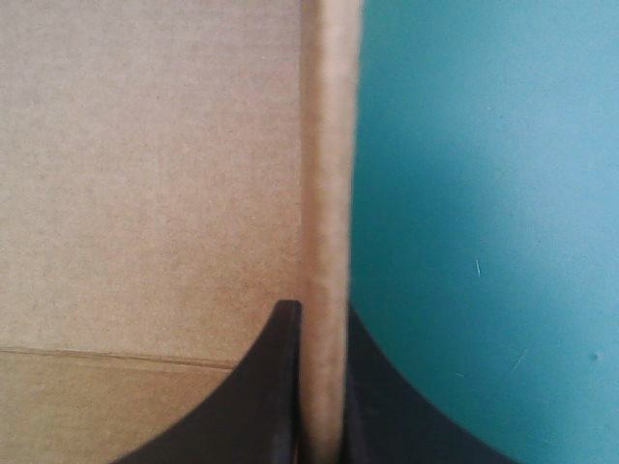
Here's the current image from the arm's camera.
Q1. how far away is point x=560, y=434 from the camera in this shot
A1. 26.6 cm.

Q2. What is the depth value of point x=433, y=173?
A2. 30.9 cm.

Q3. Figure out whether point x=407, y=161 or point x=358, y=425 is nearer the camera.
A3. Point x=358, y=425.

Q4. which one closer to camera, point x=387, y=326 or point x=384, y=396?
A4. Point x=384, y=396.

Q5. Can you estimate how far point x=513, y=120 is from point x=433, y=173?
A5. 5.6 cm.

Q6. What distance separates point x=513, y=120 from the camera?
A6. 29.3 cm.

